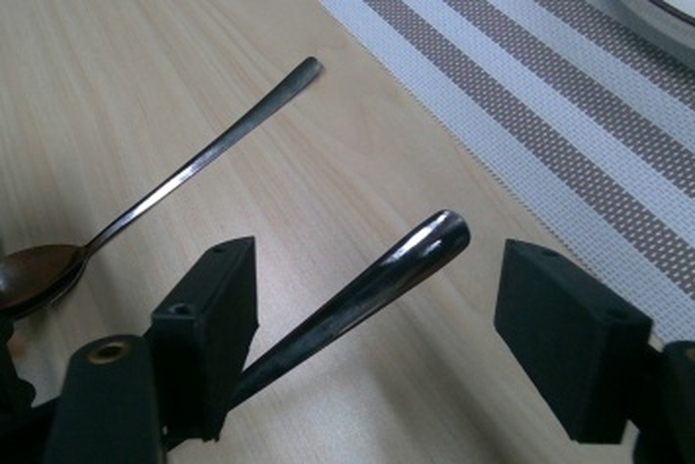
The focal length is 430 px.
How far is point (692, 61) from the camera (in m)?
0.141
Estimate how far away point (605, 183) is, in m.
0.137
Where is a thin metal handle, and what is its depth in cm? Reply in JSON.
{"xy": [300, 77], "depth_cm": 18.8}
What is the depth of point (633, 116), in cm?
14.1
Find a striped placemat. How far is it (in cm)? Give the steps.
Pixel: (605, 132)
Endpoints: (519, 197), (663, 50)
Span in the image = sqrt((663 - 519)**2 + (197 - 50)**2) = 206 px
True span ~ 7.1 cm
Depth = focal length * true span / span in the image = 430 * 7.1 / 206 = 14.8 cm
